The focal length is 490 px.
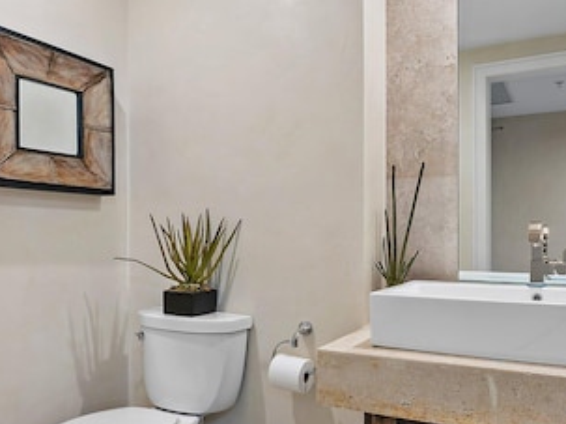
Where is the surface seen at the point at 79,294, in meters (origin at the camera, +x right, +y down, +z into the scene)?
(-0.80, 0.33, 2.02)

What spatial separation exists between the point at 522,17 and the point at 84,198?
5.88 ft

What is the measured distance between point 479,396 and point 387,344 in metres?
0.27

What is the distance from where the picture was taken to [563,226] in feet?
5.19

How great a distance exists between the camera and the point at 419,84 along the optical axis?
1.83m

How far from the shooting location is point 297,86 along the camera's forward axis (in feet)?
6.03

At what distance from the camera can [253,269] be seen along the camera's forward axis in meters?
1.90

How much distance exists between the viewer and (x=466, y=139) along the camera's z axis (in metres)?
1.76

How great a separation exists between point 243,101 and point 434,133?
0.74m

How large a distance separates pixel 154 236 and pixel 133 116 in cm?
53

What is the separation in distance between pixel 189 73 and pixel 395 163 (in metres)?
0.92

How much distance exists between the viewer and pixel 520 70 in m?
1.71

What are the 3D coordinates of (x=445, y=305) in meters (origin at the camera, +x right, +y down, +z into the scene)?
(0.41, 0.24, 1.19)

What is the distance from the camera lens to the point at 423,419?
1.15m

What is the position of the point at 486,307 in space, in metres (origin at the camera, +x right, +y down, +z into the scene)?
(0.49, 0.23, 1.13)

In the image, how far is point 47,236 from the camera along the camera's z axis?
75.5 inches

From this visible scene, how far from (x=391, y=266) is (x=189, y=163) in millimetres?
932

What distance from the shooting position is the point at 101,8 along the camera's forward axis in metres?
2.17

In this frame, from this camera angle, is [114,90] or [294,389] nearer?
[294,389]

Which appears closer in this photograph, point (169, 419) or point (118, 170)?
point (169, 419)

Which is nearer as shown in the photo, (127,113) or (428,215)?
(428,215)
